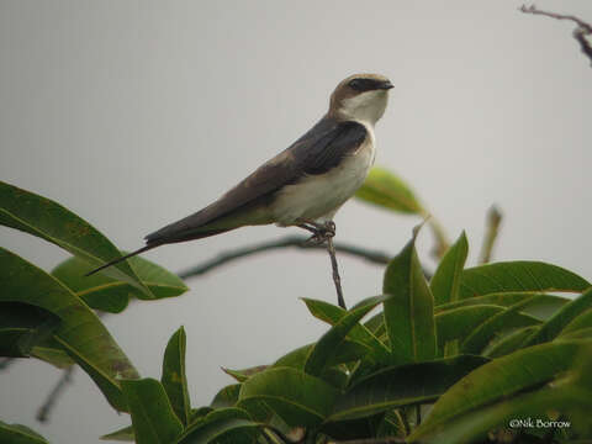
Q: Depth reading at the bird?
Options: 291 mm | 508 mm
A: 508 mm
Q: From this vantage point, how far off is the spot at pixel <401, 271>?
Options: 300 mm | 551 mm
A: 300 mm
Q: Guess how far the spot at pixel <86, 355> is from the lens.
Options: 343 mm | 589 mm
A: 343 mm
